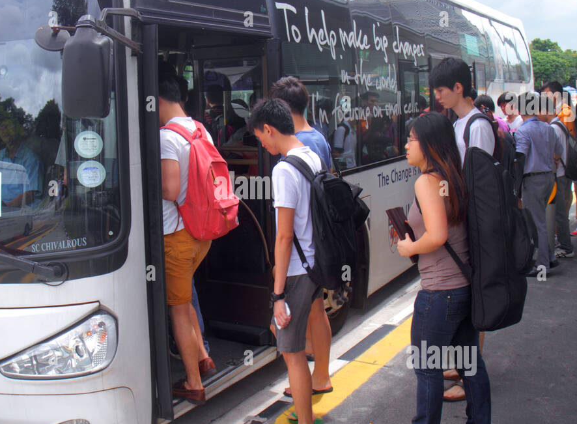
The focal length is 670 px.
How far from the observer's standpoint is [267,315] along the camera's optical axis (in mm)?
4847

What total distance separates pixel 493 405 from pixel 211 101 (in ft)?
9.93

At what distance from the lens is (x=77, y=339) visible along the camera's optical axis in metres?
3.18

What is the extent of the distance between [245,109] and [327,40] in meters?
0.96

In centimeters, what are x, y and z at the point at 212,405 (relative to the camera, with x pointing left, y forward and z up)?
(51, 447, -130)

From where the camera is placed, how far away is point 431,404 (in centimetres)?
358

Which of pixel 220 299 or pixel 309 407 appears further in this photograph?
pixel 220 299

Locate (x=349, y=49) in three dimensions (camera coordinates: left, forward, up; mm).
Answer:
(-530, 5917, 1421)

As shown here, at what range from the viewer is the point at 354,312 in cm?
676

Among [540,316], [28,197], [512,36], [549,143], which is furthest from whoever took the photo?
[512,36]

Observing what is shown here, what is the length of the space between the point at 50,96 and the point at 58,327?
1115 millimetres

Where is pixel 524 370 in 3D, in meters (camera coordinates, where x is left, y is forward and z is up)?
(-1.73, 5.01, -1.17)

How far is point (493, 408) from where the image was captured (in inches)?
173

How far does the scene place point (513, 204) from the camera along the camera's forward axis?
3.50 metres

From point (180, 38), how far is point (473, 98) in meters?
2.27

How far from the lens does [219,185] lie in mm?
4062

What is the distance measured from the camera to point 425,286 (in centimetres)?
358

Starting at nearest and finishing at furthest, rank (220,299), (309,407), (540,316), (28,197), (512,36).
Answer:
(28,197) < (309,407) < (220,299) < (540,316) < (512,36)

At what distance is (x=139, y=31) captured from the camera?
11.0ft

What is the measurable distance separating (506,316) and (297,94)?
182 centimetres

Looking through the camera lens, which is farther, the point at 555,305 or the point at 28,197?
the point at 555,305

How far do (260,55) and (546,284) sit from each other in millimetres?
4378

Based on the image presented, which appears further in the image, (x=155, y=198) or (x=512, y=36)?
(x=512, y=36)
